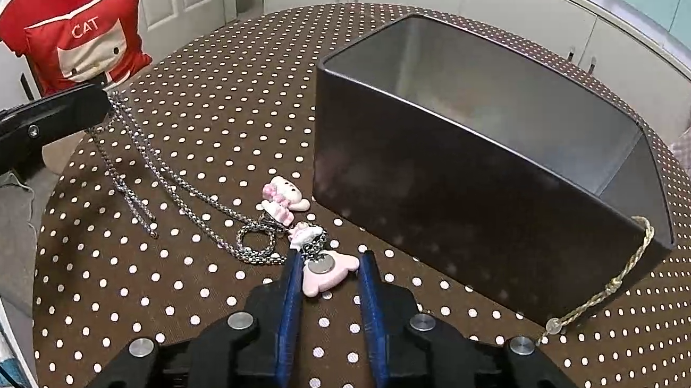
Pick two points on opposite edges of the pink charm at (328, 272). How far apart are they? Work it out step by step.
Physical size ≈ 1.2 cm
Opposite edges: (318, 258), (337, 284)
Size in pixels = sqrt((337 - 318)^2 + (284 - 258)^2) = 32 px
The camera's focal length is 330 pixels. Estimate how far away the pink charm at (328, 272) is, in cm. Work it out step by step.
Depth = focal length * physical size / size in pixels = 330 * 1.2 / 32 = 12.4 cm
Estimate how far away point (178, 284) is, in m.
0.12
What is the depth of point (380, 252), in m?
0.14
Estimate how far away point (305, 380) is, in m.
0.10
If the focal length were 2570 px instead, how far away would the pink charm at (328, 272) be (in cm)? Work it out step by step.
Depth = focal length * physical size / size in pixels = 2570 * 1.2 / 32 = 96.4 cm
